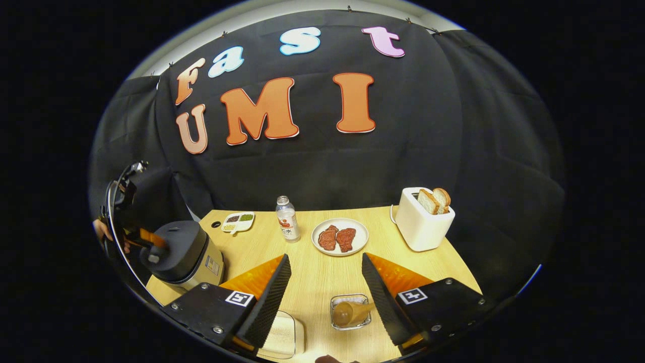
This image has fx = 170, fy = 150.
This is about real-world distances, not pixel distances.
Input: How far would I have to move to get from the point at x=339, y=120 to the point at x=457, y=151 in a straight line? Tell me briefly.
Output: They're about 0.622 m apart.
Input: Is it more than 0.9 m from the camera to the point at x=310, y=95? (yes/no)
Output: No
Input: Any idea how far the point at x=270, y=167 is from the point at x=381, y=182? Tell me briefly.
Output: roughly 0.507 m
